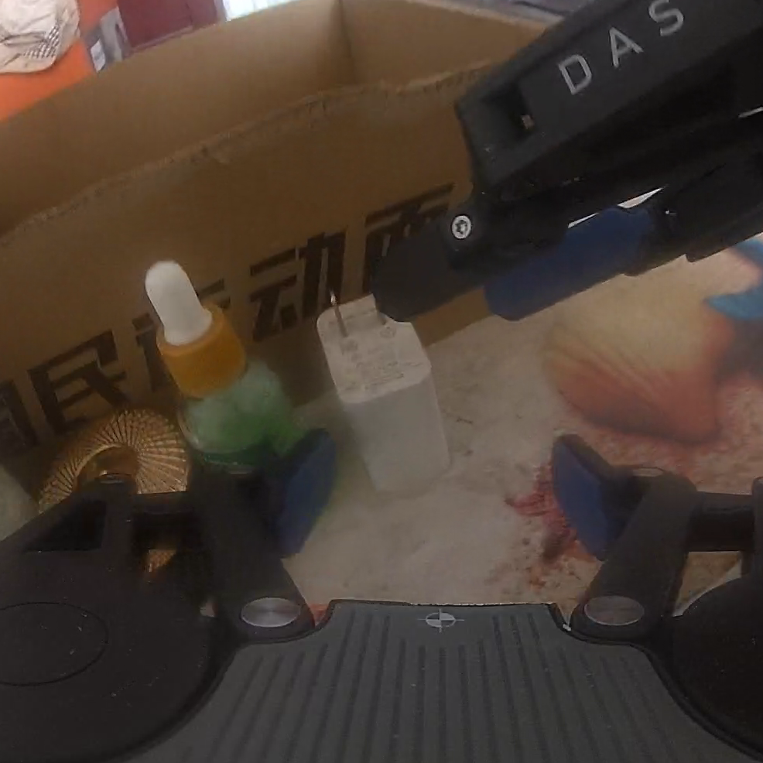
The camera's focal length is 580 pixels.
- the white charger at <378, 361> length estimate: 64 mm.
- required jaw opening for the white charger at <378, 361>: 25 mm.
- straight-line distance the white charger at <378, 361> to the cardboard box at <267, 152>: 66 mm.
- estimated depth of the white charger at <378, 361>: 163 mm.
